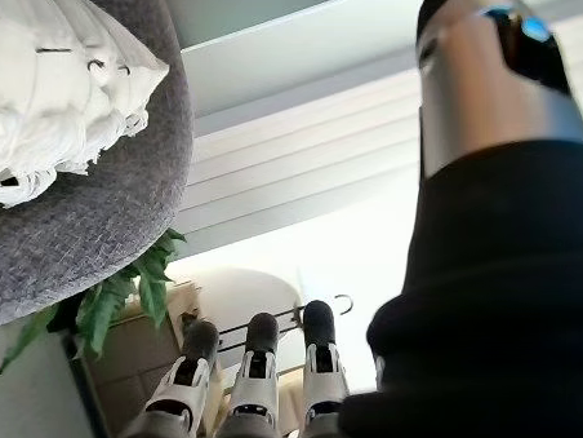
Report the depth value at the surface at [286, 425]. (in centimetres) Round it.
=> Depth: 175 cm.
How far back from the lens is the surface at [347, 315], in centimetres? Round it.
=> Roughly 170 cm.
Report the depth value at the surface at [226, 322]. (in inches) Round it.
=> It's about 69 in away.
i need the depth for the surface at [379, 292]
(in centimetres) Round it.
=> It's 167 cm away.
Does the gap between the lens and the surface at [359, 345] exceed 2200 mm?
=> no
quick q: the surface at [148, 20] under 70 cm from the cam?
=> yes
